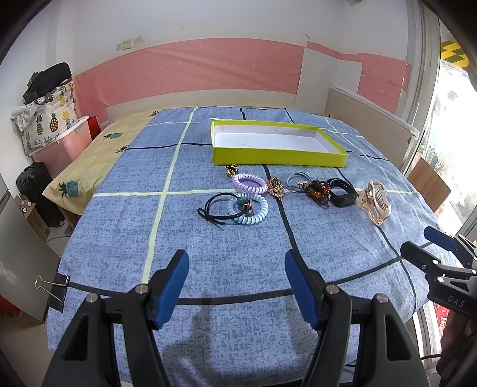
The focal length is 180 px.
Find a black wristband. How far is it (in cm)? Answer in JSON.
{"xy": [340, 200], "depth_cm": 24.4}
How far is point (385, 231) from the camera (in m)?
0.218
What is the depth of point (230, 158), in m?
0.303
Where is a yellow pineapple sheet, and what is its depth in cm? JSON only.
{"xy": [106, 144], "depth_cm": 93.9}
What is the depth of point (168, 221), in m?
0.217
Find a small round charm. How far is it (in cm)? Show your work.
Pixel: (275, 186)
Opposite edges: (268, 180), (284, 196)
Apparent size = √((284 − 268)² + (196 − 180)²) = 23 px
Actual size ≈ 3.4 cm
Distance from the camera = focal length × actual size / apparent size = 180 × 3.4 / 23 = 26.6 cm
